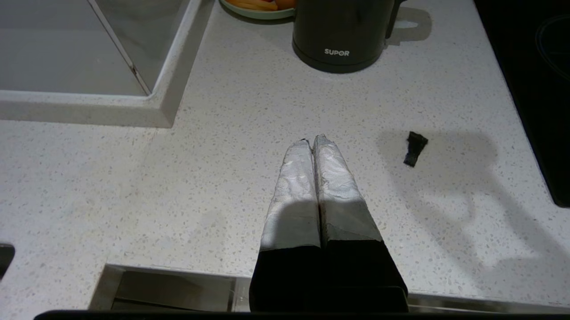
Question: Of the two, the spot at <167, 32> and the spot at <230, 31>, which is closest to the camera?
Answer: the spot at <167, 32>

Question: What distance separates the spot at <48, 213> from the camera, in cm?
Answer: approx. 32.5 cm

Question: Estimate the distance from the camera to the spot at <403, 162>. (Unit: cm)
Answer: approx. 35.7 cm

Question: Estimate the camera's range to the spot at <468, 205>. (Unit: cm)
Answer: approx. 32.8 cm

Question: I want to know how far the spot at <448, 209> is from the camera. (Unit: cm)
Answer: approx. 32.7 cm

Question: What is the Euclidean distance between the spot at <223, 165> and the spot at <230, 31>, in cm?
Answer: approx. 25.9 cm

